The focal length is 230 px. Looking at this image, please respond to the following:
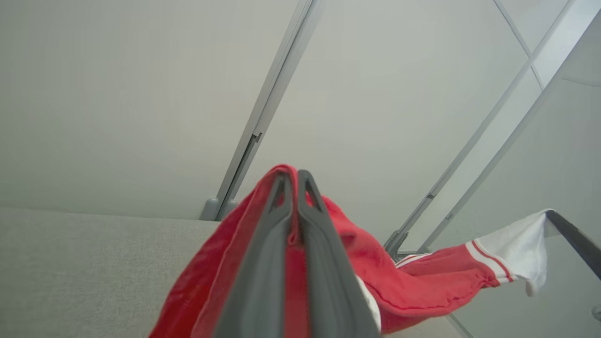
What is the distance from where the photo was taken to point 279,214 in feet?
0.252

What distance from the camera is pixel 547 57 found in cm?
107.2

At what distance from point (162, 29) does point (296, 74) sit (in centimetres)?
33.4

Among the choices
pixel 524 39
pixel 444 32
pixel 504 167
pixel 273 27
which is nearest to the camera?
pixel 273 27

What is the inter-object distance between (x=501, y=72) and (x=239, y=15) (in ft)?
3.824

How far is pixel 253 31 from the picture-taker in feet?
1.820

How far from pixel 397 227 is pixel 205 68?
1.225 meters

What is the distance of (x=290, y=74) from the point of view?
643 mm

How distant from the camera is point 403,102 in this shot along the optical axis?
0.850 m

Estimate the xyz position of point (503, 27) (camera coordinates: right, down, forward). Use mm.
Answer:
(823, -549, 874)

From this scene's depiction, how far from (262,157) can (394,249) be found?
1048 millimetres

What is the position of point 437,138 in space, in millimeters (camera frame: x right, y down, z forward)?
(633, -112, 1037)

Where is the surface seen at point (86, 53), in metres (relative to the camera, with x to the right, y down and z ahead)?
(-0.437, -0.228, 0.451)

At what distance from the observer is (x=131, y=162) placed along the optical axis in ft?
1.930

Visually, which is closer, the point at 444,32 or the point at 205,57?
the point at 205,57

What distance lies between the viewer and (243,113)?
2.110 ft

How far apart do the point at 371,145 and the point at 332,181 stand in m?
0.207

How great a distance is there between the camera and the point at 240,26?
0.538 meters

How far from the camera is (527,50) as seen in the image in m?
1.000

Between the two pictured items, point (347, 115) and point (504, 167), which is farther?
point (504, 167)

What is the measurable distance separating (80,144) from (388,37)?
88.4 cm

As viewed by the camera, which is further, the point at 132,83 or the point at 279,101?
the point at 279,101

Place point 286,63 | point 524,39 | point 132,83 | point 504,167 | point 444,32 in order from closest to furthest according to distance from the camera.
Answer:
point 132,83, point 286,63, point 444,32, point 524,39, point 504,167
